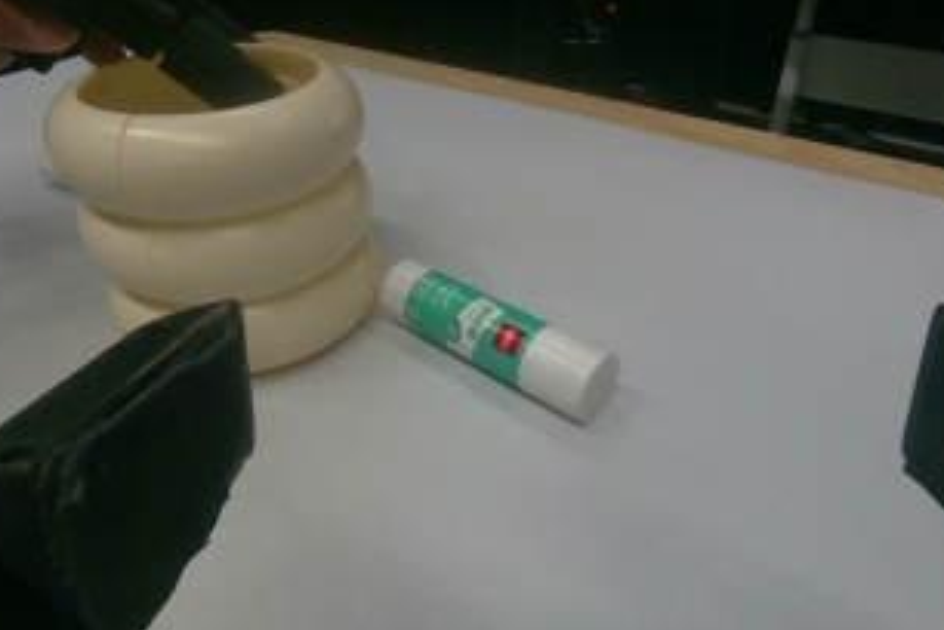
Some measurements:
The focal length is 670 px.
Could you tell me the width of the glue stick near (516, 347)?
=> Looks like 26 millimetres.
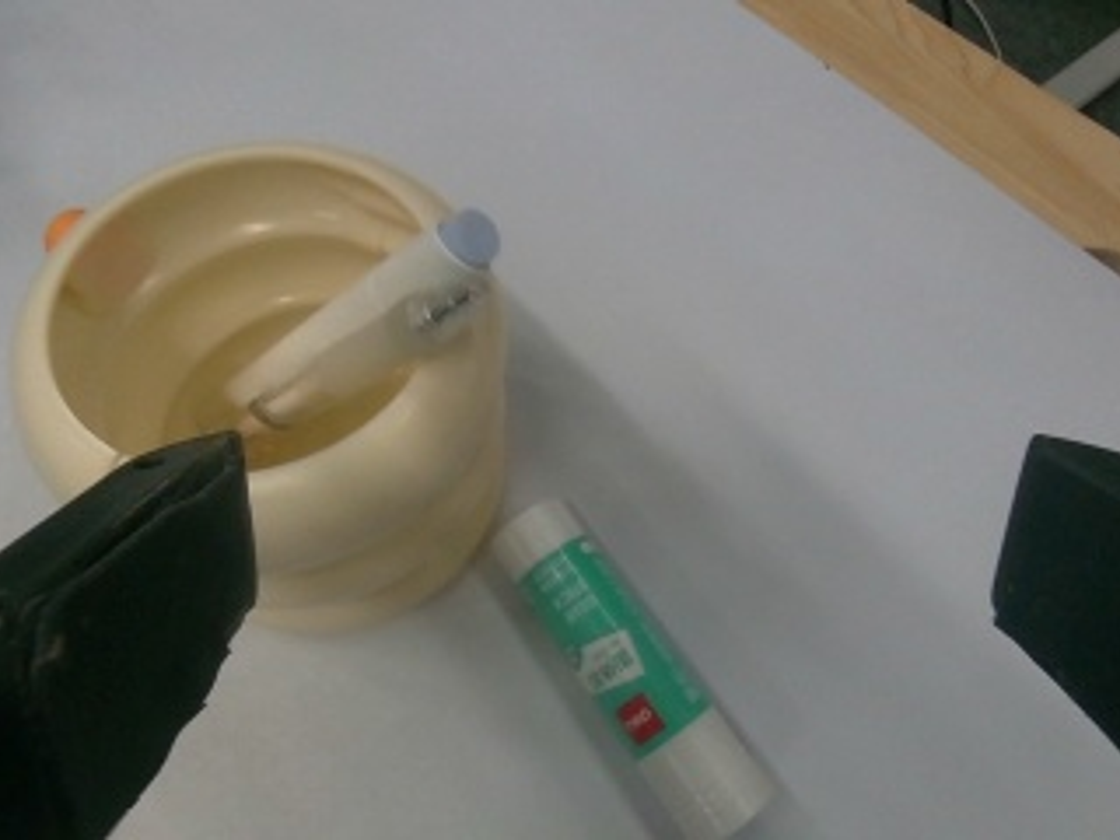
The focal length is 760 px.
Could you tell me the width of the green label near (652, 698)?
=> Looks like 24 millimetres.
